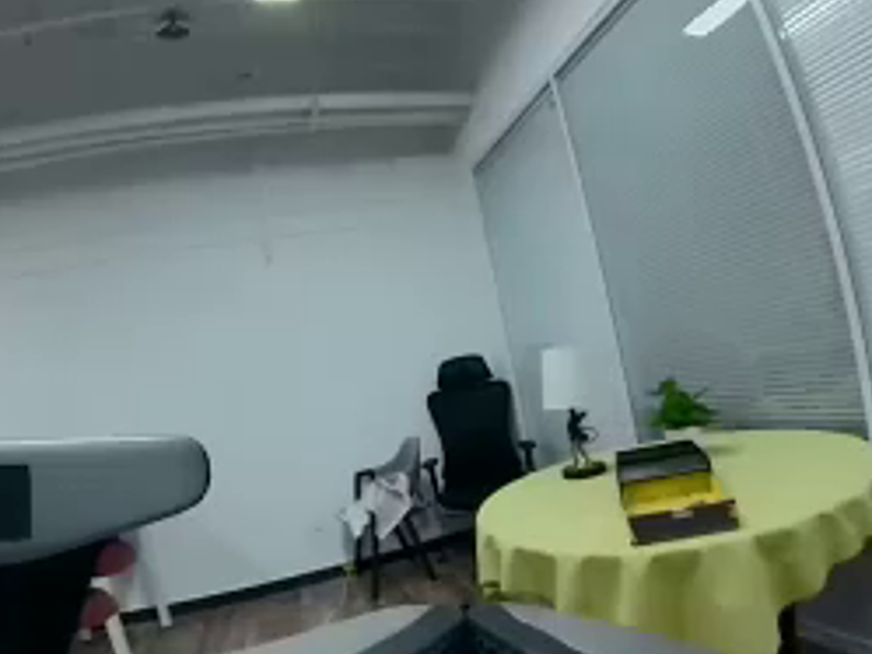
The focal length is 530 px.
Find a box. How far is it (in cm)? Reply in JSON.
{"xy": [670, 491], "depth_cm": 105.8}
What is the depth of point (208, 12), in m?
2.519
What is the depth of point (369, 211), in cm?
328.7
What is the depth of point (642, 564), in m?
0.815
